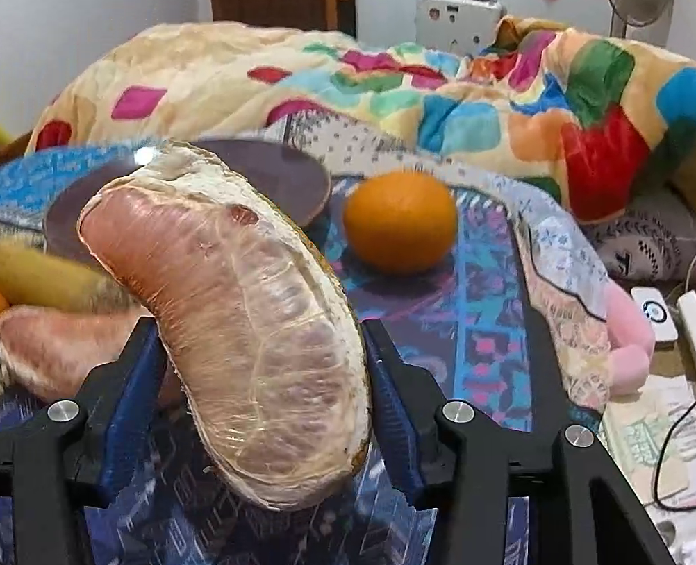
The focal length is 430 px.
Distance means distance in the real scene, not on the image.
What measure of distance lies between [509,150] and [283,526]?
509 mm

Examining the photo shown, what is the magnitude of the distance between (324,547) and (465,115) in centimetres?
56.7

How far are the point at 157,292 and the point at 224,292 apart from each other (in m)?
0.02

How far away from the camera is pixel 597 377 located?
0.36 meters

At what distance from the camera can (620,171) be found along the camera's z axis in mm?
460

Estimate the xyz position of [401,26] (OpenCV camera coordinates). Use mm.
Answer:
(311, -1190, 1782)

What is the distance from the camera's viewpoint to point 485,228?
27.0 cm

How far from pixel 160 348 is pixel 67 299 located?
92 mm

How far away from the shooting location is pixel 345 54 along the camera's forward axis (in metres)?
0.89

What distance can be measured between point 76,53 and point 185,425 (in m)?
1.89

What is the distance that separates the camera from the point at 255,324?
9.5cm

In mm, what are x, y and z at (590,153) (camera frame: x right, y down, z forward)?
(337, -156, 498)

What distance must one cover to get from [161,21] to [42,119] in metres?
1.77

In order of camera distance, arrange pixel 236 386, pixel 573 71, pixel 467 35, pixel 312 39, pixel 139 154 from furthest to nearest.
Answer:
pixel 467 35 → pixel 312 39 → pixel 573 71 → pixel 139 154 → pixel 236 386

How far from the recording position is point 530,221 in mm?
487

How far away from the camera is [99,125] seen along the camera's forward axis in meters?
0.60

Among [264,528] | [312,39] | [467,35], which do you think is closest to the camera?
[264,528]

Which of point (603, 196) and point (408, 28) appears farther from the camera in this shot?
point (408, 28)

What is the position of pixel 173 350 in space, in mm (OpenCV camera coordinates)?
(-41, 17, 97)

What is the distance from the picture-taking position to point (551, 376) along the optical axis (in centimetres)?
18.4

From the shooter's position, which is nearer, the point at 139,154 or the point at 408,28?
the point at 139,154

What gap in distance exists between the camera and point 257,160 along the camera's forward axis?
1.041 feet
